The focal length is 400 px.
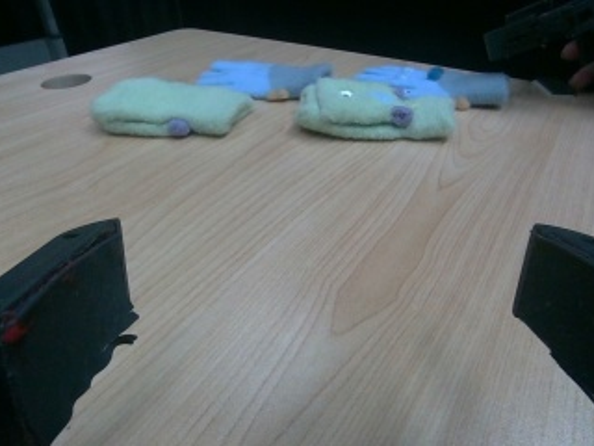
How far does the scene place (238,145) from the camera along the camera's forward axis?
0.936 ft

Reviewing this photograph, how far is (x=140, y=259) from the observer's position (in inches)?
7.47

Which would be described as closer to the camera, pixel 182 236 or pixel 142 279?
pixel 142 279

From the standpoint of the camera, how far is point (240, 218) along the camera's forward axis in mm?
216

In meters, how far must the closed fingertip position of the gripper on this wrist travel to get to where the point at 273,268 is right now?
0.08

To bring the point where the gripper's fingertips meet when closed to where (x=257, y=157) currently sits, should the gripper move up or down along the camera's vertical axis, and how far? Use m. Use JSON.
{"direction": "up", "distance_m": 0.051}

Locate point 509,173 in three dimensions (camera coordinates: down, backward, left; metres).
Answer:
(-0.031, -0.259, -0.135)

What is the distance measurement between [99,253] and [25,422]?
0.03 meters

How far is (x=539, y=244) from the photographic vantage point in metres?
0.09

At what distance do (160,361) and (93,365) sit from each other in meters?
0.07

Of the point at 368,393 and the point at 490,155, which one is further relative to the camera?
the point at 490,155

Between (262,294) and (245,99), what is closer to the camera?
(262,294)

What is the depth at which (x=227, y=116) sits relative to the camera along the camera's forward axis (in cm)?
29.5

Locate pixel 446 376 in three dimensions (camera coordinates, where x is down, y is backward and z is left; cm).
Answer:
(5.4, -14.2, -5.2)

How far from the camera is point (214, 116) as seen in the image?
29.1 cm

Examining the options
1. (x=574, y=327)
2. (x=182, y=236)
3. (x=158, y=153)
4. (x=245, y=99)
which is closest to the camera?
(x=574, y=327)

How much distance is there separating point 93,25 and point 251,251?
4.467 feet

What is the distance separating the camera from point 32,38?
1.24 meters

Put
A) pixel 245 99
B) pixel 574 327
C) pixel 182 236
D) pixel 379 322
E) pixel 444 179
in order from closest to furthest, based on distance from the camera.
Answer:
1. pixel 574 327
2. pixel 379 322
3. pixel 182 236
4. pixel 444 179
5. pixel 245 99

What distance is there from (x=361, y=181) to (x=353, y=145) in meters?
0.05

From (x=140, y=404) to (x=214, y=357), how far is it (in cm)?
2.9

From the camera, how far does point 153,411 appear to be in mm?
130

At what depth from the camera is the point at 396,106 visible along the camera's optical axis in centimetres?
28.9

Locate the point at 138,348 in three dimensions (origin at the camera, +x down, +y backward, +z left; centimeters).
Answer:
(4.7, -14.9, 6.0)

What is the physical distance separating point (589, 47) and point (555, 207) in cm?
20.8

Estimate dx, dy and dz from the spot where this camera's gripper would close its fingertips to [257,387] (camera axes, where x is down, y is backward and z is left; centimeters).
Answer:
(5.0, -2.5, 2.0)

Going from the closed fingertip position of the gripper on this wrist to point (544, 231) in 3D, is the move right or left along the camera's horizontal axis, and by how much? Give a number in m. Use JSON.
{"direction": "right", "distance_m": 0.046}
